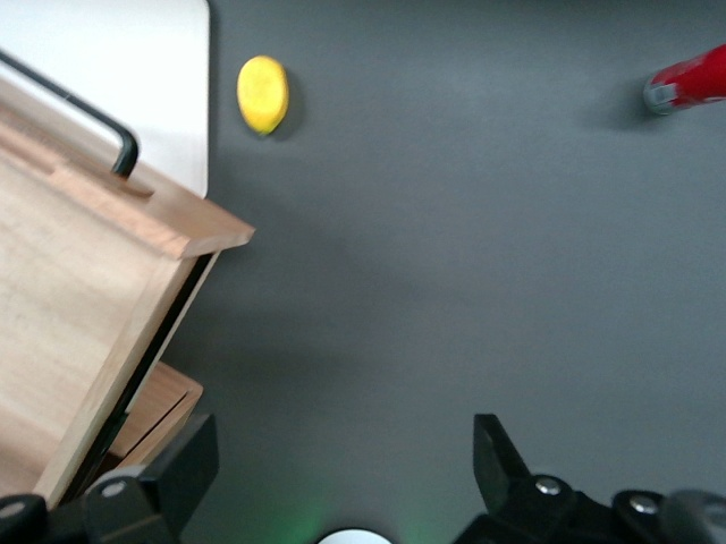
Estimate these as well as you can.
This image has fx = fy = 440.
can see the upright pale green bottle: False.
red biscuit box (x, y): No red biscuit box in view.
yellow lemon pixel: (262,93)
